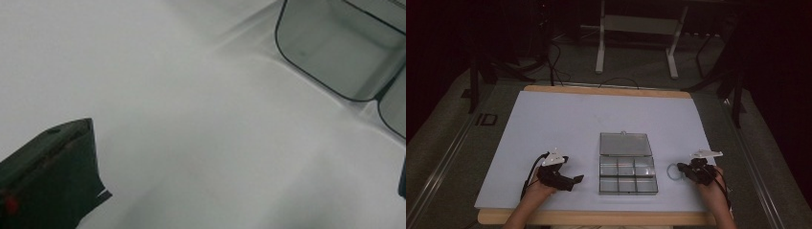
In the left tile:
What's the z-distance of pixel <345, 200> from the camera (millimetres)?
124
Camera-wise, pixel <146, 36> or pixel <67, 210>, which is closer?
pixel <67, 210>
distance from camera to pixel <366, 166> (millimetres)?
135
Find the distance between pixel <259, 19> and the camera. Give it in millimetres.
191
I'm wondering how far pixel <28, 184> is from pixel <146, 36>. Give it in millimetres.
120
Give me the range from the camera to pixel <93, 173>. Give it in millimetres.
89
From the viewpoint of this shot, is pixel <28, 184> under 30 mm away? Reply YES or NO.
NO.
